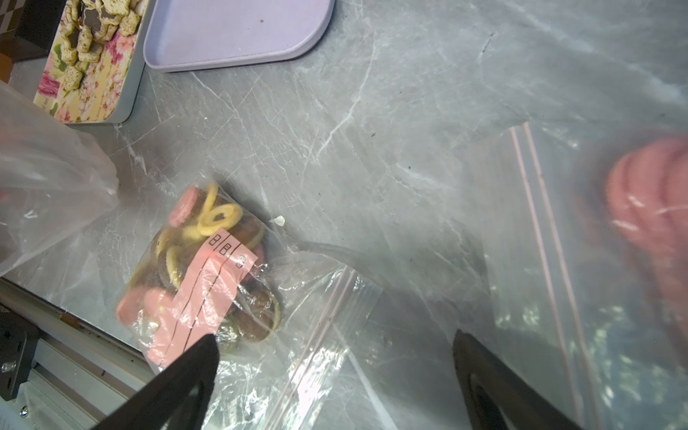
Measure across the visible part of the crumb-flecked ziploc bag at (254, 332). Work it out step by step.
Physical size ≈ 15.5 cm
Edges: (140, 261), (328, 378)
Size in pixels = √((328 − 140)² + (378 − 261)²) = 221 px
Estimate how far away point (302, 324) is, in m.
0.160
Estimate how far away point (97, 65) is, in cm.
31.3
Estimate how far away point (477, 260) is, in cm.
13.0
